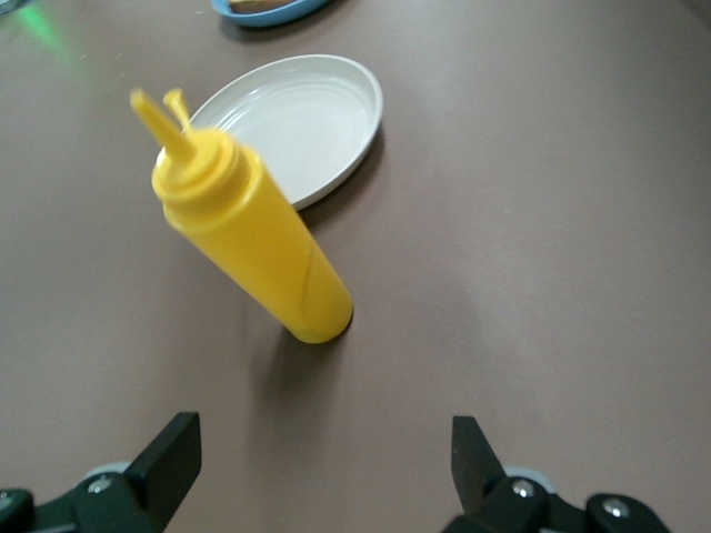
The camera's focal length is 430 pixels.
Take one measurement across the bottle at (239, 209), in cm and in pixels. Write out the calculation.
Real span ≈ 4.4 cm
Edges: (202, 252), (270, 175)
Span in the image = √((270 − 202)² + (252 − 175)²) = 103 px
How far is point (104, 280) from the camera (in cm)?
36.2
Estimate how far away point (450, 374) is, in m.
0.242
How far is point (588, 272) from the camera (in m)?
0.252
